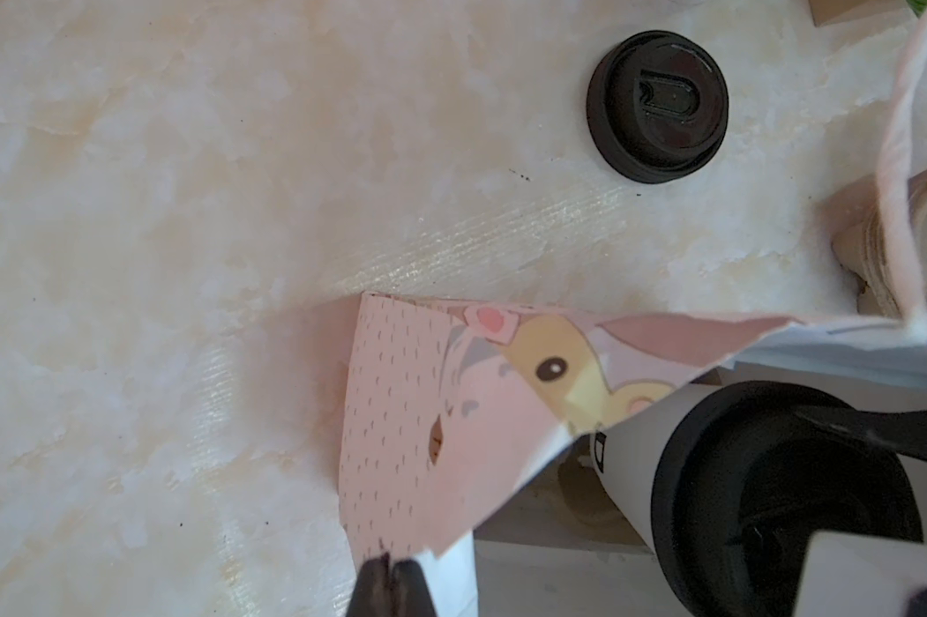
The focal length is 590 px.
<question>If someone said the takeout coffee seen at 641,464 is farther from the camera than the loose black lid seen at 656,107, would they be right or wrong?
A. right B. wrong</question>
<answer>B</answer>
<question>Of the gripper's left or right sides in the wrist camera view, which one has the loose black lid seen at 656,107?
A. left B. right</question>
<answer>B</answer>
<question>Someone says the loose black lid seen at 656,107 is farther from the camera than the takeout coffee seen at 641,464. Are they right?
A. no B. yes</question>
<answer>B</answer>
